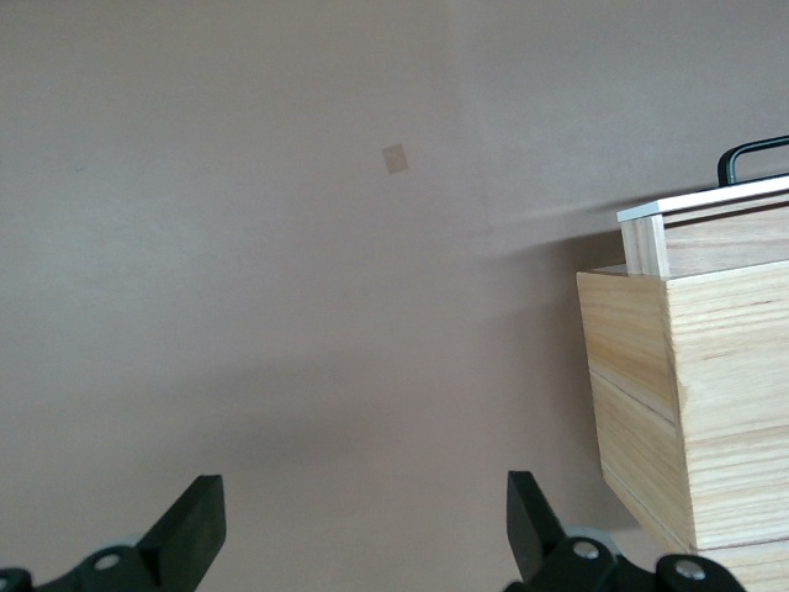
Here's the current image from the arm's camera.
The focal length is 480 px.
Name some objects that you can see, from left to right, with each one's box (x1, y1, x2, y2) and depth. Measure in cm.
1. wooden box: [577, 261, 789, 592], 35.6 cm
2. wooden box: [618, 175, 789, 278], 46.8 cm

